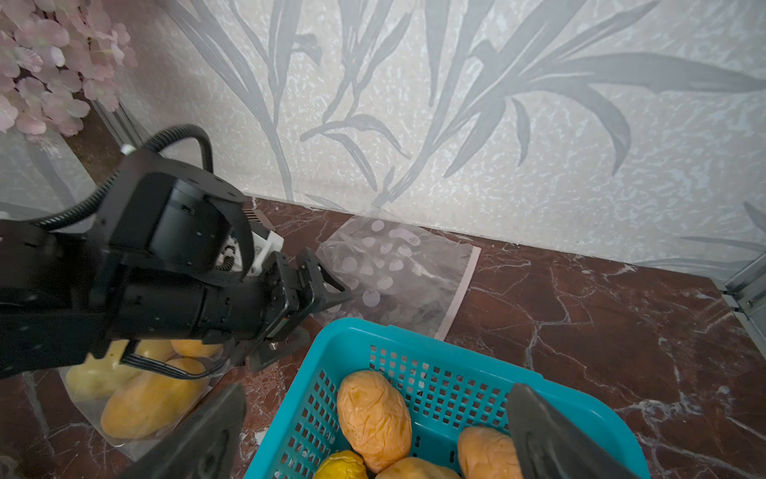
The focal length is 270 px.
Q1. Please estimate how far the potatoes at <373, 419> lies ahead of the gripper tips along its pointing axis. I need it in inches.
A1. 3.5 inches ahead.

